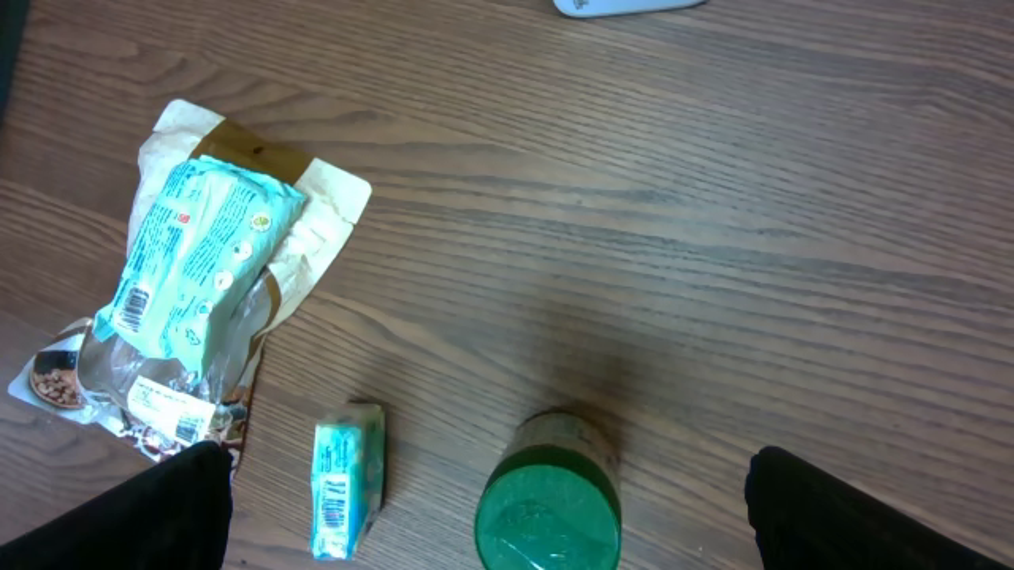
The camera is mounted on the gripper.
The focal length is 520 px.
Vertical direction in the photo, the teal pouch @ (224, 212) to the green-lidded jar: down.
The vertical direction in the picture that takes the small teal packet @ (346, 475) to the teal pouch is up.
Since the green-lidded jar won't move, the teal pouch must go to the right in the image to meet it.
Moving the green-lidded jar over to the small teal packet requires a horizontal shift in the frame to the left.
